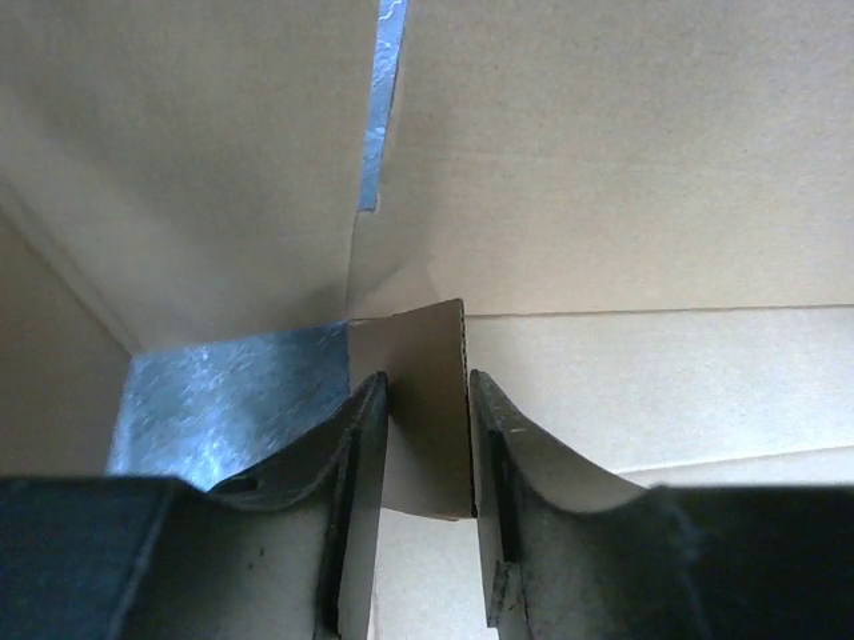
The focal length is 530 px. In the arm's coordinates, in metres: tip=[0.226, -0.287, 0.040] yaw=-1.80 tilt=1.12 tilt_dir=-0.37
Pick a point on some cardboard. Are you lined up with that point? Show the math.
Cardboard: at (416, 346)
Where the gripper would land if lowered vertically: (428, 387)
Error right in the picture ≈ -0.006 m
Error up in the picture ≈ 0.009 m
Picture right, in the arm's axes = (cos(yaw), sin(yaw)) = (cos(-1.80), sin(-1.80)) = (-0.227, -0.974)
Picture up, in the arm's axes = (-sin(yaw), cos(yaw)) = (0.974, -0.227)
Move = error right × picture right + error up × picture up = -0.006 × (-0.227, -0.974) + 0.009 × (0.974, -0.227) = (0.010, 0.004) m
New position = tip + move = (0.226, -0.287) + (0.010, 0.004) = (0.236, -0.283) m
Distance to move = √(0.010² + 0.004²) = 0.011 m
Lined up (within 0.02 m)? 0.011 < 0.02, so yes
